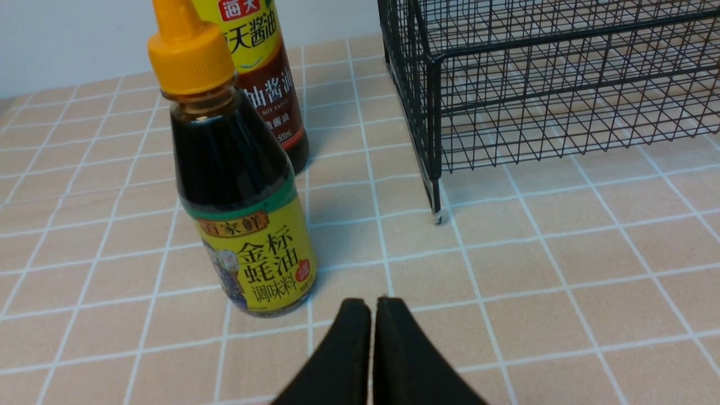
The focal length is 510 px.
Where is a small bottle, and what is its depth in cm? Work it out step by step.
Pixel: (233, 167)
Opposite edges: (176, 177), (270, 132)
Size in the image = √((270 - 176)² + (177 - 132)²) = 104 px
Physical size ≈ 4.5 cm
Distance from the camera = focal length × physical size / size in the image = 510 × 4.5 / 104 = 22.1 cm
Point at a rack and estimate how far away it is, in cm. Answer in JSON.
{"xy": [538, 79], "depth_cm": 42.3}
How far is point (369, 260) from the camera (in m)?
0.31
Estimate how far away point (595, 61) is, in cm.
44.6
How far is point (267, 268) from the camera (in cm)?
25.3
